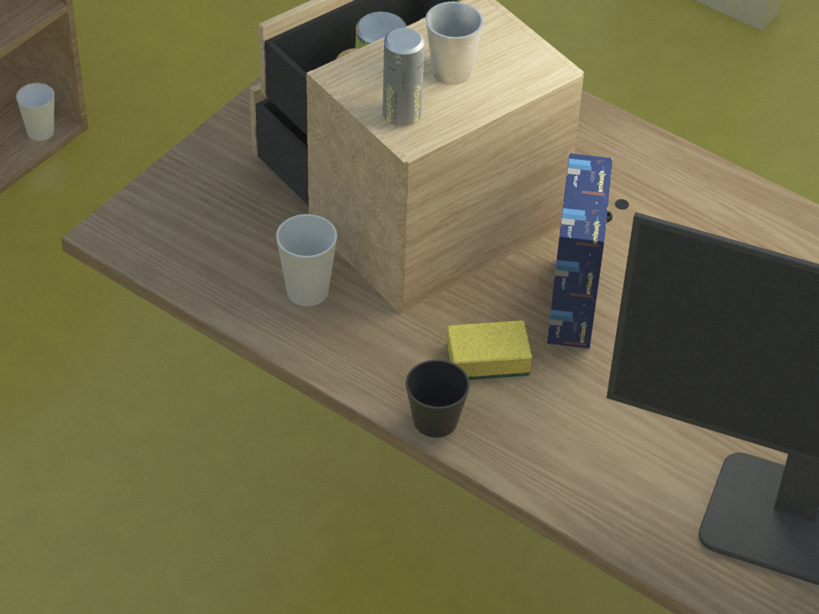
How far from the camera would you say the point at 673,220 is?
3.030m

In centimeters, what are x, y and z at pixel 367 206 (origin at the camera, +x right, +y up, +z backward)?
(-5.9, 14.0, -282.0)

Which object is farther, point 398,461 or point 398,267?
point 398,461

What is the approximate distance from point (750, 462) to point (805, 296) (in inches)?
16.43

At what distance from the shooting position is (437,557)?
11.434ft

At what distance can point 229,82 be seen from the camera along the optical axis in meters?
4.315

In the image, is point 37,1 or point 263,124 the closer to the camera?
point 263,124

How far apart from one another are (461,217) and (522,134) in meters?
0.145

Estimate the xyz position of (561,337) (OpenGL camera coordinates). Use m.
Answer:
(0.213, -0.043, -2.841)

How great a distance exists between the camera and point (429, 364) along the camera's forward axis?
2726mm

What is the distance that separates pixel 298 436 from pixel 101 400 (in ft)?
1.222

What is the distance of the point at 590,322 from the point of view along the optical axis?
2.810 meters

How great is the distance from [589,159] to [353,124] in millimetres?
334

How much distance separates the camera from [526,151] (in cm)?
283.1

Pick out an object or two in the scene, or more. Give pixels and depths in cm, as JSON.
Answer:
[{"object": "box", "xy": [580, 250], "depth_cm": 271.0}, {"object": "sponge", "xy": [490, 349], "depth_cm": 279.1}]

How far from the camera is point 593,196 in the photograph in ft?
9.024

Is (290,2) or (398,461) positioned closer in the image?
(398,461)

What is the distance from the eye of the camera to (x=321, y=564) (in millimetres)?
3469
